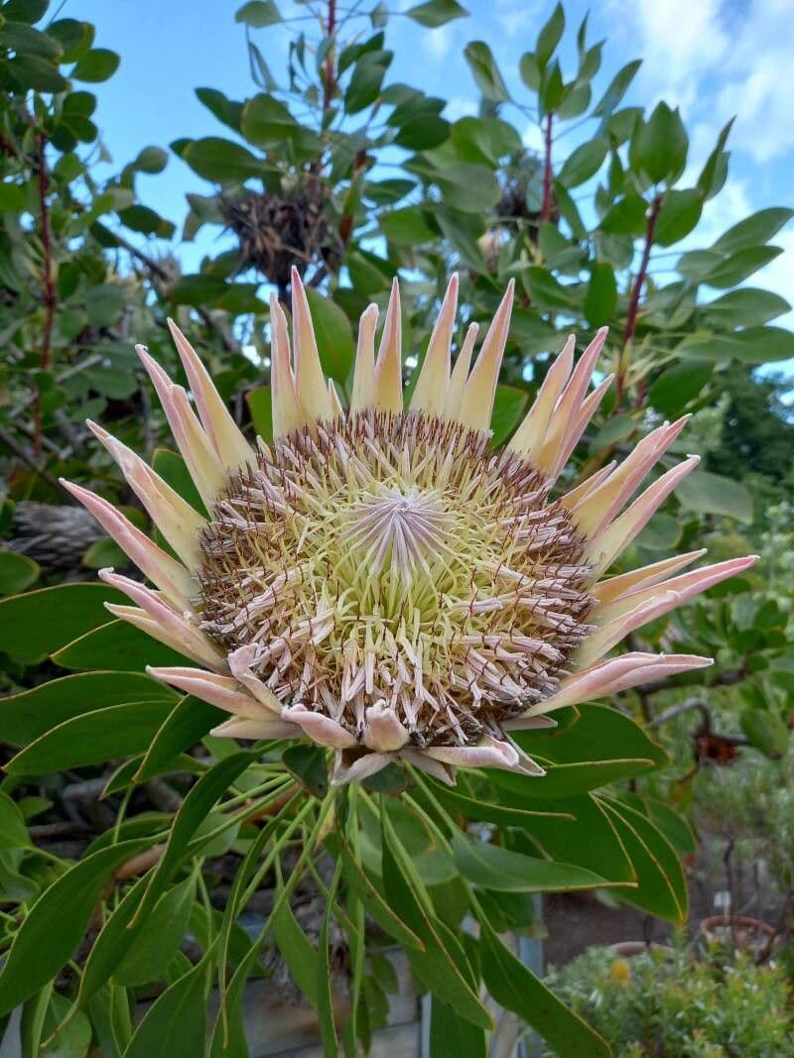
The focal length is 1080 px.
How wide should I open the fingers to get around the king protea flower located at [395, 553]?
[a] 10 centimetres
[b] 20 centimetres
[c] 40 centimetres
b
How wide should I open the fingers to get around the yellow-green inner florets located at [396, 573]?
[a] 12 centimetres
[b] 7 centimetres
a
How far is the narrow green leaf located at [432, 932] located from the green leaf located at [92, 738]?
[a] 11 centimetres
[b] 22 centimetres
a
